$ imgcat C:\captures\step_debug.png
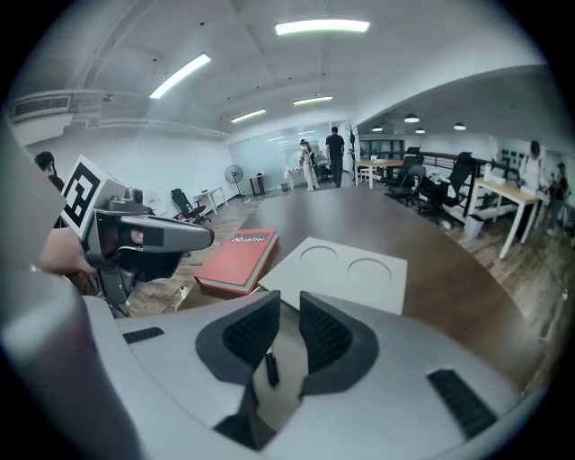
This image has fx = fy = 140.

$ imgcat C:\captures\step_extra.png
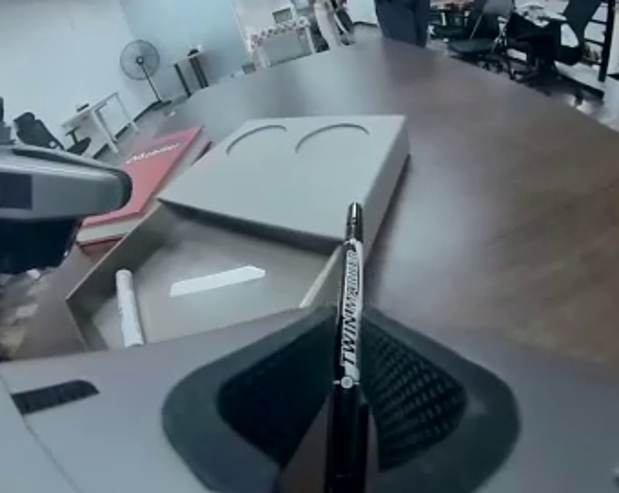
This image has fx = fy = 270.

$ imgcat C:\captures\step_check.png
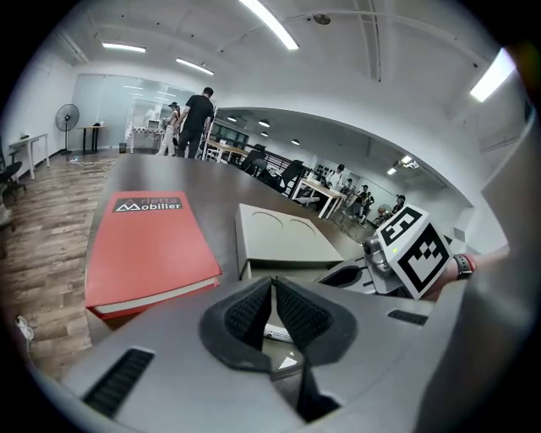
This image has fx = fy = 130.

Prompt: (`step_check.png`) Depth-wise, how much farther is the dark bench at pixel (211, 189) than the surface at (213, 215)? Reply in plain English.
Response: The dark bench at pixel (211, 189) sits 0.13 m further back.

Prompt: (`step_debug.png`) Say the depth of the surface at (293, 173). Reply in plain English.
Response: 4.98 m or so.

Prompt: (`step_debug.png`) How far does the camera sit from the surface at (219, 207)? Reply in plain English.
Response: 4.84 m.

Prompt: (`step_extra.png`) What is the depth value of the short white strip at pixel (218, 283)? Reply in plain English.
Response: Around 0.24 m.

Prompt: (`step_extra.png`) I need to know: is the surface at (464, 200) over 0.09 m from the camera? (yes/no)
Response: Yes

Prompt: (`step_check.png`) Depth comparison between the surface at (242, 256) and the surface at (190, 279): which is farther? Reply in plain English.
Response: The surface at (242, 256) is the farther one.

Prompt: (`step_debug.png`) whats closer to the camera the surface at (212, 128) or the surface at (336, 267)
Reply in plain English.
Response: The surface at (336, 267), it seems.

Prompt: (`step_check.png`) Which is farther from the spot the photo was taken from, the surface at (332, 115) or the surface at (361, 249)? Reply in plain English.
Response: The farther one is the surface at (332, 115).

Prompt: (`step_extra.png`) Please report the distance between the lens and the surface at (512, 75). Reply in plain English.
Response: It's 1.56 m away.

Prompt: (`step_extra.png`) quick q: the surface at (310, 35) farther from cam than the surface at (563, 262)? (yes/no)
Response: Yes

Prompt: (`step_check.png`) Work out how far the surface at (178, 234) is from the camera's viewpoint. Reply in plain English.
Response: It's about 0.17 m away.

